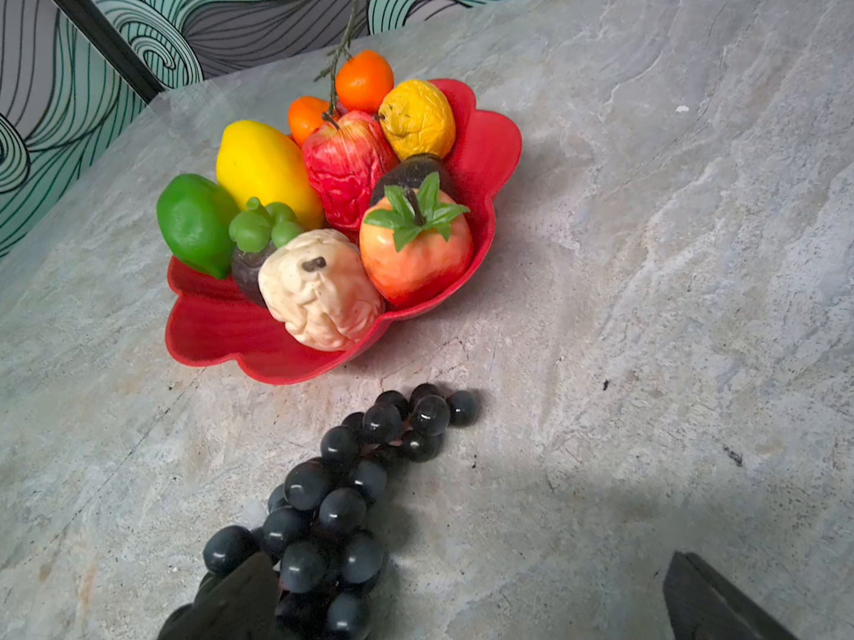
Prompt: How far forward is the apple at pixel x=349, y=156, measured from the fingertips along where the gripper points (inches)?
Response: 9.0 in or so.

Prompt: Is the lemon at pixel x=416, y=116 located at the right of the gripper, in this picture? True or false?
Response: false

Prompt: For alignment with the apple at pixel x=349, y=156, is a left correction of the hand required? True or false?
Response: true

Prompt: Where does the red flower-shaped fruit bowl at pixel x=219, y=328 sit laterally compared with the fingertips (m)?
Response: 0.162 m to the left to line up with the red flower-shaped fruit bowl at pixel x=219, y=328.

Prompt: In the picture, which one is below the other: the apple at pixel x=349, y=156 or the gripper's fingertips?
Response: The gripper's fingertips appear below the apple at pixel x=349, y=156 in the picture.

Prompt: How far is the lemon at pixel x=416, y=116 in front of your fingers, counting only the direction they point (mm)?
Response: 244 mm forward.

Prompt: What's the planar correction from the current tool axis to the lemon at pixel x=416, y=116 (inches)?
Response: The sideways and vertical offset from the gripper's axis to the lemon at pixel x=416, y=116 is 1.3 in to the left and 3.8 in up.

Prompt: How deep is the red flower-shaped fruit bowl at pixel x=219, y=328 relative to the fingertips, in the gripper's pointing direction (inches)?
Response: About 7.0 in, forward only.

